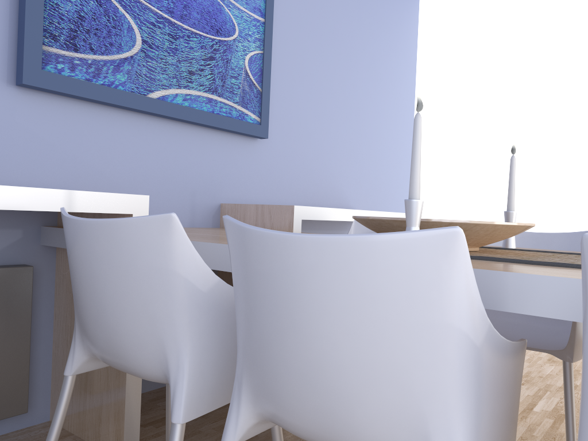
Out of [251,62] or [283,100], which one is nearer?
[251,62]

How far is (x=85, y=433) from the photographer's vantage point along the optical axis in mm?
1730

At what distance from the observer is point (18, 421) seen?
5.87 feet

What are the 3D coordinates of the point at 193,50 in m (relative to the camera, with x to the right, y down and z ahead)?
(-0.44, -0.76, 2.26)

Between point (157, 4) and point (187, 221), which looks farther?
point (187, 221)

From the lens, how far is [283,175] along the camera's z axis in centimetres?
291

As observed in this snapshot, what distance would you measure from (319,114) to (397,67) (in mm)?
1157

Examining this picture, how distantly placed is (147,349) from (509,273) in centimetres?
73

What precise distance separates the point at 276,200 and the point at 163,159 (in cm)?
80

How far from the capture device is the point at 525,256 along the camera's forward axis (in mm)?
1265

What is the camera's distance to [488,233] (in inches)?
49.2

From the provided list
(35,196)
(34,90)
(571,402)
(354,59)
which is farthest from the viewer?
(354,59)

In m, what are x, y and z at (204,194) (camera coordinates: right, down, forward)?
(-0.43, -0.12, 2.44)

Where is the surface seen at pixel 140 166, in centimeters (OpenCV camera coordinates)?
(-65, -23, 215)

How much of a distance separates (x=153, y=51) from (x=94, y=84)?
320mm

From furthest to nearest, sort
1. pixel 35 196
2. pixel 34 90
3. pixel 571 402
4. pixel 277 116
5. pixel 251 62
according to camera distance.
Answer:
pixel 277 116 > pixel 251 62 > pixel 34 90 > pixel 571 402 > pixel 35 196

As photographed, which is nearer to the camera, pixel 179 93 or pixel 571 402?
pixel 571 402

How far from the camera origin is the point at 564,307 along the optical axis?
2.62ft

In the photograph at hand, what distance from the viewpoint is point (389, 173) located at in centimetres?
393

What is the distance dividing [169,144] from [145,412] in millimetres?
1118

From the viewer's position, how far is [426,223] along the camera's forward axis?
4.03 ft

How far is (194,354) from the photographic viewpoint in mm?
1060

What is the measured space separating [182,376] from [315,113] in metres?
2.33
